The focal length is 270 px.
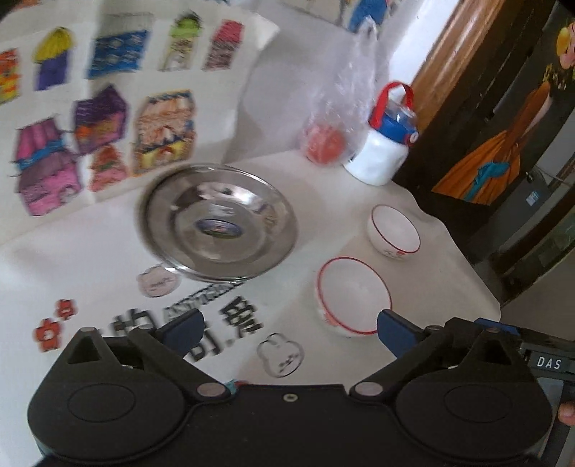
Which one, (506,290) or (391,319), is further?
(506,290)

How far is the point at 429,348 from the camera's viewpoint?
0.074m

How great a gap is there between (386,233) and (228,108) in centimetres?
29.0

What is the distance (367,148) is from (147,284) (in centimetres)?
40.0

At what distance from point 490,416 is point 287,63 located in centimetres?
39.9

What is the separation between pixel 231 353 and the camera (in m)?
0.223

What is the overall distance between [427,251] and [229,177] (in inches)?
13.52

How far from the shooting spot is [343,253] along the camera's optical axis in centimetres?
35.1

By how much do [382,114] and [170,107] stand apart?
12.99 inches

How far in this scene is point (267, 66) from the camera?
0.293m

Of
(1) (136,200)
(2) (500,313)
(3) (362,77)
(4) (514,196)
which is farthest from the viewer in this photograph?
(4) (514,196)

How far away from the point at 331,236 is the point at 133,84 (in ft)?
1.002

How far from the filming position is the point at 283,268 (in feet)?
0.990

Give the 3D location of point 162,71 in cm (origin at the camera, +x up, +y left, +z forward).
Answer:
(17.7, 12.8, 20.5)

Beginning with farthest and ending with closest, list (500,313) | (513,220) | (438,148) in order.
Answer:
(513,220)
(438,148)
(500,313)

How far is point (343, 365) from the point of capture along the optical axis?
252 mm

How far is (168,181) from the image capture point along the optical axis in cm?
27.8

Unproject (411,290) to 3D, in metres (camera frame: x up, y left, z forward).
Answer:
(-0.062, -0.172, 0.353)

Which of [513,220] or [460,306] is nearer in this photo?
[460,306]

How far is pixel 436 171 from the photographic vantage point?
2.410 ft

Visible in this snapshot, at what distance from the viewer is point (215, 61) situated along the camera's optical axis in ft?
0.783

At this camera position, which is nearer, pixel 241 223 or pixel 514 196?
pixel 241 223

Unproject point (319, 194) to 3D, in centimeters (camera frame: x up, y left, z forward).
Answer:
(8.3, -4.5, 41.3)
